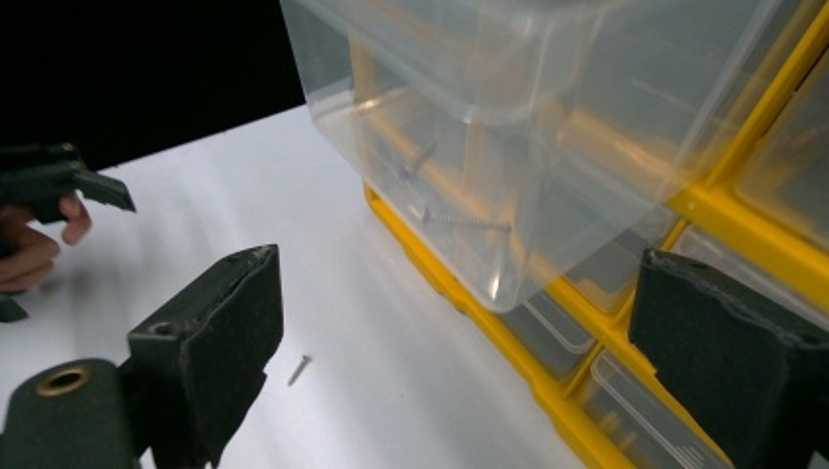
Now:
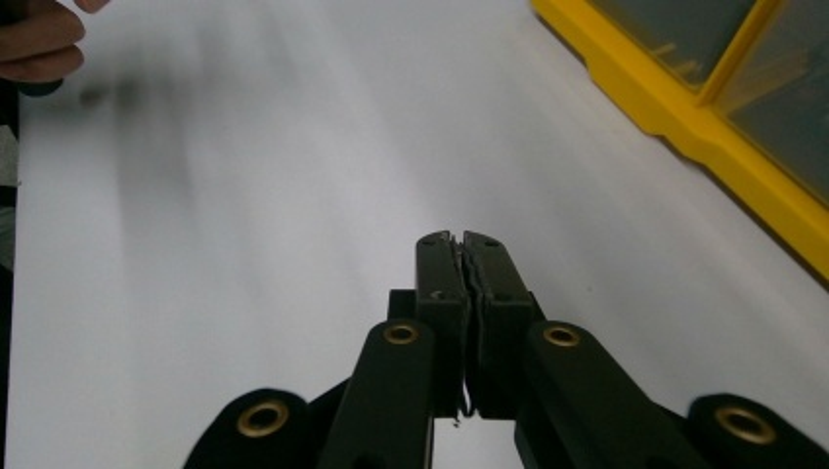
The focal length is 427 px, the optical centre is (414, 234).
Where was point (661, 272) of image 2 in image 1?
[441, 377]
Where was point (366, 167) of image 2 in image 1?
hidden
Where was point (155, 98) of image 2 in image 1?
[104, 284]
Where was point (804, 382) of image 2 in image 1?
[509, 430]
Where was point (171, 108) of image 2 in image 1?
[118, 291]
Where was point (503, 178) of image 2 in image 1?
[353, 326]
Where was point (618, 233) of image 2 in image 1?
[419, 355]
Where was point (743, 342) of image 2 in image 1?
[482, 413]
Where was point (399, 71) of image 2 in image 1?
[287, 255]
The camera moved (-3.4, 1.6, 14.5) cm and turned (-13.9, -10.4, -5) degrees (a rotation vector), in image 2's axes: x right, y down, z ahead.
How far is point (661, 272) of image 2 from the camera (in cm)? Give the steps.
In image 1: (441, 377)
Lens distortion: small
With the camera's turn undone = (441, 377) rotated by (13.9, 10.4, 5) degrees = (509, 276)
Parallax in x = 509 - 661 = -152 px
Pixels from centre = 509 - 414 = 95 px
Depth = (focal length × move right - pixels from centre × move ahead) / parallax = (427 × (-3.4) - 95 × 14.5) / (-152) = (-1451.8 - 1377.5) / (-152) = -2829.3 / (-152) = 18.6 cm
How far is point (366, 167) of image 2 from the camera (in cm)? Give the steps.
In image 1: hidden, so can't triangulate
Estimated depth ≈ 23.6 cm
